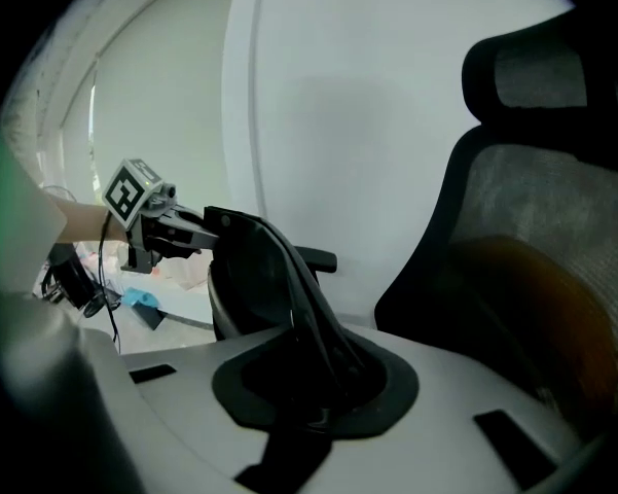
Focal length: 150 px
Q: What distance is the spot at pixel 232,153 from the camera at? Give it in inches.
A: 19.4 inches
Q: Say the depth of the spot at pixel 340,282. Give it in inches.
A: 26.0 inches
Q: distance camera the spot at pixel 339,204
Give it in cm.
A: 53.6 centimeters
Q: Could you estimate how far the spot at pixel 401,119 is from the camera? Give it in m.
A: 0.383 meters
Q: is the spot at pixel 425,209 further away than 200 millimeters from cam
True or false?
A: true
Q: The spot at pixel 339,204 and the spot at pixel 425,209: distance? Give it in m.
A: 0.329 meters
